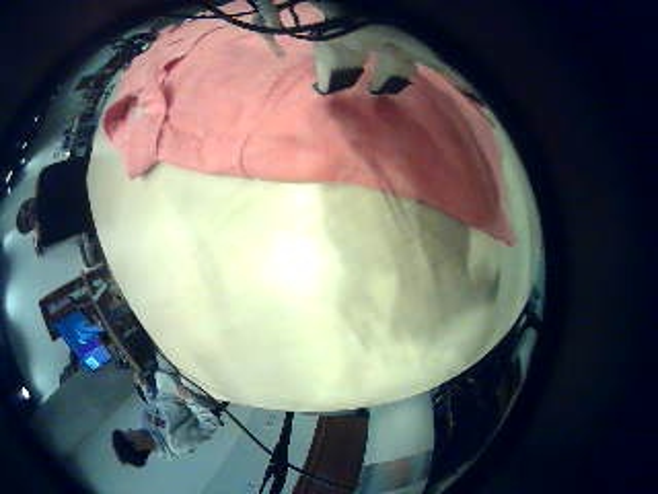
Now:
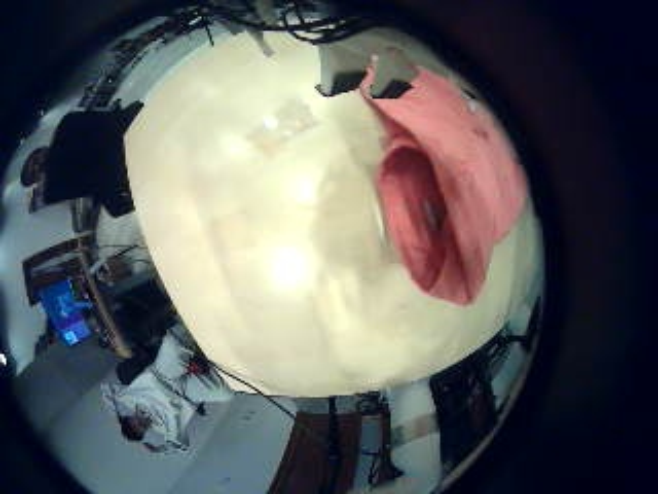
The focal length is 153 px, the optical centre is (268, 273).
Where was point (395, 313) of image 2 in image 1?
[292, 301]
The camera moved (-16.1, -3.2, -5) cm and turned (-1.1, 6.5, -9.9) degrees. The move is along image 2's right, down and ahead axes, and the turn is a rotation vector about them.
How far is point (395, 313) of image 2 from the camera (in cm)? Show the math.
Same point in image 1: (292, 301)
Lens distortion: too large to triangulate
Estimated depth ≈ 15.7 cm
